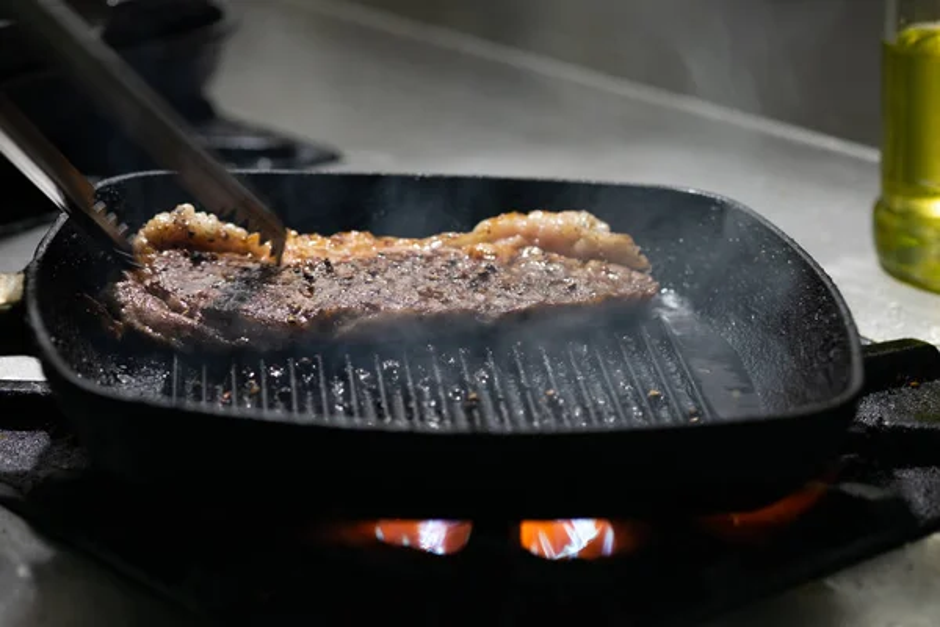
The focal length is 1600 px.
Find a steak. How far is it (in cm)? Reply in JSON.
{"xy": [368, 281], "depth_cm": 53.5}
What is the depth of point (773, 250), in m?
0.535
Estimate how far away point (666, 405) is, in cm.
50.7
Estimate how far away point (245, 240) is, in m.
0.556
